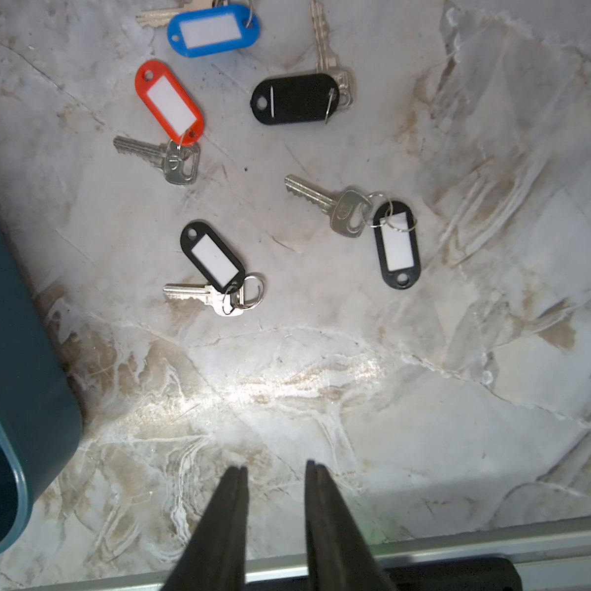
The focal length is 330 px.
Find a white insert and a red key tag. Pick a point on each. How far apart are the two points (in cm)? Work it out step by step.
White insert: pixel (216, 29), depth ≈ 17.5 cm
Red key tag: pixel (161, 91), depth ≈ 19.0 cm
Gap in the image plane ≈ 4.1 cm
Depth gap = 19.0 - 17.5 = 1.5 cm
Straight-line distance = √(gap in the image plane² + depth gap²) = √(4.1² + 1.5²) = 4.4 cm
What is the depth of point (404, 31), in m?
0.175
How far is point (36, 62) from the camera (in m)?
0.196
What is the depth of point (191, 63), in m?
0.188
